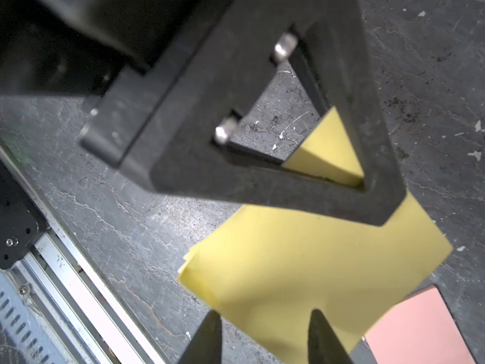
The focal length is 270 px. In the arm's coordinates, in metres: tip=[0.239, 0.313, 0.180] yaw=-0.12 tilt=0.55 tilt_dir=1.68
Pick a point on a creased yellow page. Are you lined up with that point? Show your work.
Creased yellow page: at (281, 263)
Going straight down, the gripper lands at: (271, 318)
Error right in the image ≈ 0.005 m
Error up in the image ≈ 0.021 m
Image right, in the arm's axes = (cos(yaw), sin(yaw)) = (cos(-0.12), sin(-0.12)) = (0.993, -0.120)
Image up, in the arm's axes = (-sin(yaw), cos(yaw)) = (0.120, 0.993)
Move = error right · image right + error up · image up = 0.005 · (0.993, -0.120) + 0.021 · (0.120, 0.993) = (0.007, 0.020) m
Target = tip + move = (0.239, 0.313) + (0.007, 0.020) = (0.246, 0.333) m
Distance to move = √(0.007² + 0.020²) = 0.021 m
Lined up (within 0.02 m)? 0.021 ≥ 0.02, so no
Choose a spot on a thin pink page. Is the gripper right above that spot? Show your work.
Thin pink page: at (415, 340)
Going straight down, the gripper lands at: (271, 318)
Error right in the image ≈ 0.113 m
Error up in the image ≈ -0.083 m
Image right, in the arm's axes = (cos(yaw), sin(yaw)) = (cos(-0.12), sin(-0.12)) = (0.993, -0.120)
Image up, in the arm's axes = (-sin(yaw), cos(yaw)) = (0.120, 0.993)
Move = error right · image right + error up · image up = 0.113 · (0.993, -0.120) + (-0.083) · (0.120, 0.993) = (0.102, -0.096) m
Target = tip + move = (0.239, 0.313) + (0.102, -0.096) = (0.341, 0.217) m
Distance to move = √(0.102² + (-0.096)²) = 0.140 m
Lined up (within 0.02 m)? 0.140 ≥ 0.02, so no
